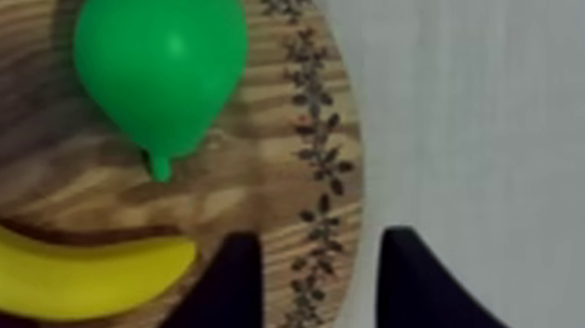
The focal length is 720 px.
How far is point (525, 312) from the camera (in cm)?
44.0
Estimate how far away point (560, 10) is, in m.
0.427
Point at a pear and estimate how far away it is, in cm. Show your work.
Position in the image: (165, 50)
Opposite edges: (99, 107), (238, 0)
Size in the image = sqrt((238 - 99)**2 + (107 - 0)**2) = 175 px
Physical size ~ 6.9 cm
Depth = focal length * physical size / size in the image = 720 * 6.9 / 175 = 28.4 cm
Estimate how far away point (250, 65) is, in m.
0.333
